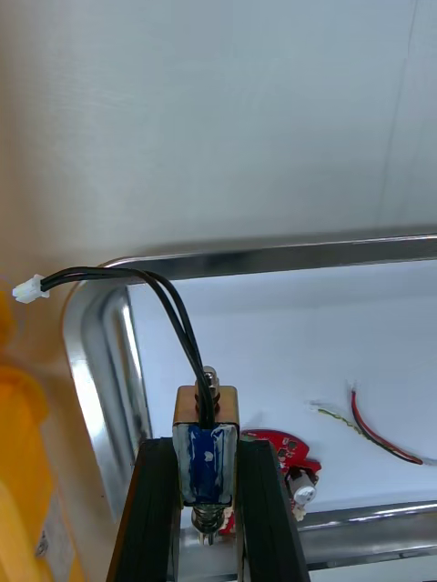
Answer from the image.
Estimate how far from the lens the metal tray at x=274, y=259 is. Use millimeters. The camera is 158 mm from the metal tray at x=274, y=259.
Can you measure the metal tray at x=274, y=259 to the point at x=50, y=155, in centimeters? That's roughly 11.2 cm.
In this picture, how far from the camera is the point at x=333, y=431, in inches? Looks like 9.6 in.
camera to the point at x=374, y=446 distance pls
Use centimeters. Maybe 25.5 cm.
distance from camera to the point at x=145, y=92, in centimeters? The point at x=145, y=92 sits about 15.5 cm away.
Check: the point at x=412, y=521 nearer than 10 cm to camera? nope
